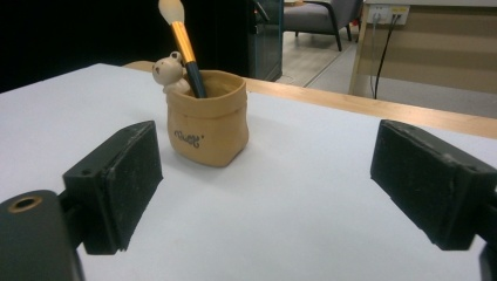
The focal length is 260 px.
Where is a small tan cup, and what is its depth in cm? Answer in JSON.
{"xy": [208, 129], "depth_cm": 23.3}
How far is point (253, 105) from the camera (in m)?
0.37
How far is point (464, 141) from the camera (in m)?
0.28
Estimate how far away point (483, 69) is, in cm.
117.4
